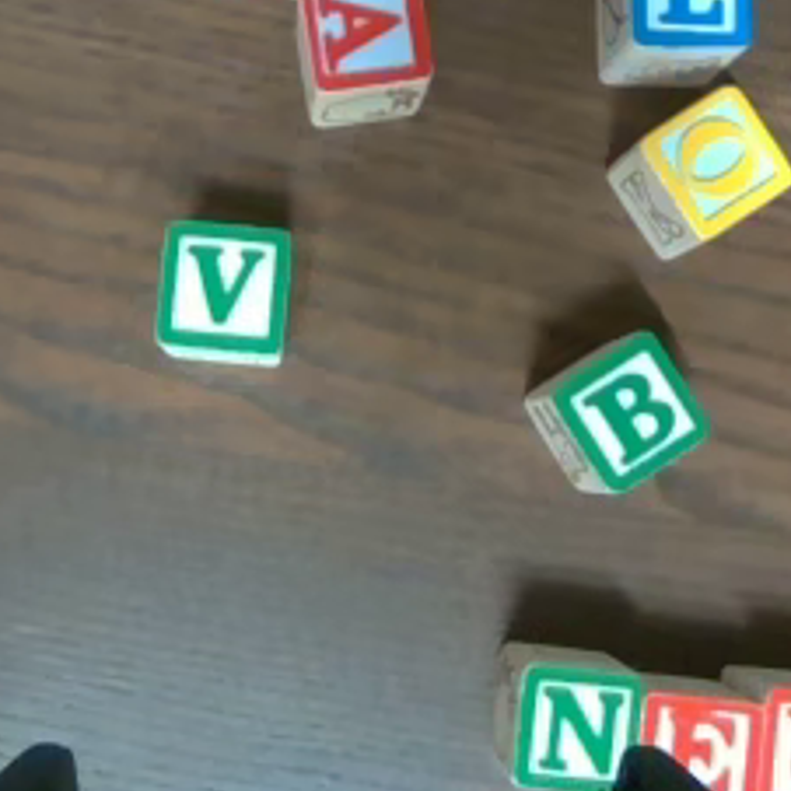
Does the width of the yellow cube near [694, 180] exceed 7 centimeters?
no
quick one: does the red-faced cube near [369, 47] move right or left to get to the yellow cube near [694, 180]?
right
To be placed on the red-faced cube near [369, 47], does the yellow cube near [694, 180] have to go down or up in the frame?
up
